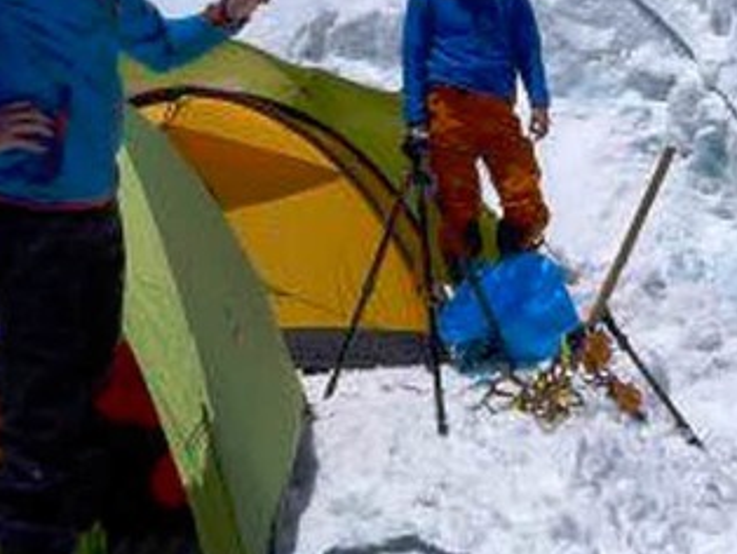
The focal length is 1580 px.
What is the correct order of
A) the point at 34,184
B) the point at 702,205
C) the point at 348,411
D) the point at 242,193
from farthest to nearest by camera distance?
the point at 702,205, the point at 242,193, the point at 348,411, the point at 34,184

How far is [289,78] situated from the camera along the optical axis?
786cm

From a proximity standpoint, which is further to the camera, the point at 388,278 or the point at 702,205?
the point at 702,205

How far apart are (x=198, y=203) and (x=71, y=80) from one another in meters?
1.94

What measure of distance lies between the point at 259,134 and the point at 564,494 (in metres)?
3.02

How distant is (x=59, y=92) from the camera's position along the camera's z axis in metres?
3.64

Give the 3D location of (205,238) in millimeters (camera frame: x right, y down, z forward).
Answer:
(-566, -134, 5461)

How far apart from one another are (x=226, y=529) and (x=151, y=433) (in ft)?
4.36

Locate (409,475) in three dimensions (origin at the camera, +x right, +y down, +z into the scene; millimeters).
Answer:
(144, 704, 5682)

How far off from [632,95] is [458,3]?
10.5ft

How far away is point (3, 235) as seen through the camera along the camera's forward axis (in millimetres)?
3630

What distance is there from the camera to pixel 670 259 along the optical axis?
913 cm

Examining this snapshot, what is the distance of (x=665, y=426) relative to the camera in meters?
6.21

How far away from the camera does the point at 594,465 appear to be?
18.0 ft

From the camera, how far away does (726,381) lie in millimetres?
6771

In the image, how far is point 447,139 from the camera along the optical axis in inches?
292

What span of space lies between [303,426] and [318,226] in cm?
163

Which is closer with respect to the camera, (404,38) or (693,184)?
(404,38)

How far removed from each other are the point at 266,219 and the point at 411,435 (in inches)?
74.5

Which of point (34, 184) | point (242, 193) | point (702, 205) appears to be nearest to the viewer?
point (34, 184)

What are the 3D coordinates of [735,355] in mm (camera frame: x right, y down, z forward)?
(1596, 339, 7011)

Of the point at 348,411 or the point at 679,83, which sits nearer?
the point at 348,411

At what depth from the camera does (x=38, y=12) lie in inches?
140
